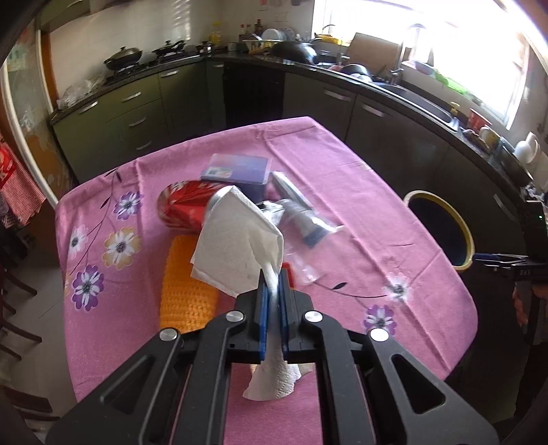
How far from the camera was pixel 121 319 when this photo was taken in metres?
0.190

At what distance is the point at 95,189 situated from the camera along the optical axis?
0.992 ft

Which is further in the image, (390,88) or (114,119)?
(114,119)

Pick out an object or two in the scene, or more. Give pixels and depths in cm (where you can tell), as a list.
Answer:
- red round tin (181,205): 20.8 cm
- orange knitted mat (186,288): 20.3 cm
- blue box (236,169): 24.1 cm
- clear plastic cup (308,253)
- yellow-rimmed bin (442,229): 44.1 cm
- pink flowered tablecloth (343,191): 34.2 cm

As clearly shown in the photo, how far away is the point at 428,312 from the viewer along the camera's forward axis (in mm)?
210

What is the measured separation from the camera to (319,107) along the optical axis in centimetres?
84.5

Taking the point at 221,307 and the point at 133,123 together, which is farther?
the point at 133,123

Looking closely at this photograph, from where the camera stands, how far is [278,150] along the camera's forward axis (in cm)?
41.0

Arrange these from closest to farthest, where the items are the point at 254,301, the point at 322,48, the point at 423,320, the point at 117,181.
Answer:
the point at 254,301 → the point at 423,320 → the point at 117,181 → the point at 322,48

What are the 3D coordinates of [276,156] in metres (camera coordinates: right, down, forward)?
(0.008, -0.131, 0.395)

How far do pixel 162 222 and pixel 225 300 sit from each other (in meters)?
0.155

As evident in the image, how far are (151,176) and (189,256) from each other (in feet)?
0.695

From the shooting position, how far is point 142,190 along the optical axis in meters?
0.324

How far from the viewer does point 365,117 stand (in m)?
0.702

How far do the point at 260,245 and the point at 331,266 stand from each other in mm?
170

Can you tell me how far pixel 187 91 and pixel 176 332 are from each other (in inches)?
71.03

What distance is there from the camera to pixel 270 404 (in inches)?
5.98

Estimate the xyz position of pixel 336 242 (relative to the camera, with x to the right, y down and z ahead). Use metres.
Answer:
(0.088, 0.025, 0.278)
